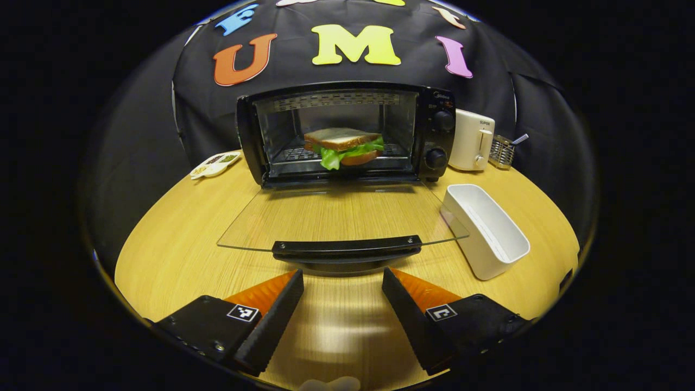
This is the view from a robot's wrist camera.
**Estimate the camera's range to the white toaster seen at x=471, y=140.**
10.4 inches

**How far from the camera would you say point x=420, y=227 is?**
7.9 inches

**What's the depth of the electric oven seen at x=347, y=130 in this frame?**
11.0 inches

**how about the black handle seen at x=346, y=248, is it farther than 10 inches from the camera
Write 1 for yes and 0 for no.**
0

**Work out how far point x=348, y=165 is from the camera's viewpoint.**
10.2 inches

